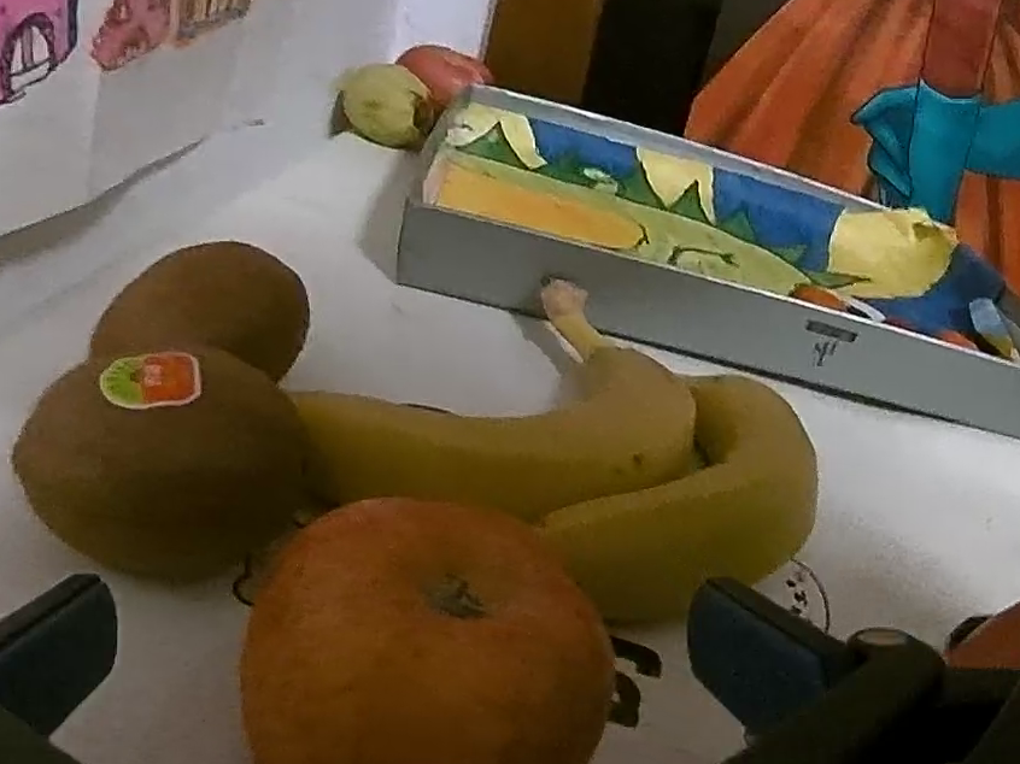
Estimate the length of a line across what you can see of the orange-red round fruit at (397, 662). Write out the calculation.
True size: about 6.0 cm
Edge pixels: (241, 662), (613, 662)
Size in the image = 613 - 241 = 372 px
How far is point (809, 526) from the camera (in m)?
0.243
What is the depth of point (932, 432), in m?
0.350
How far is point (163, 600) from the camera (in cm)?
19.1
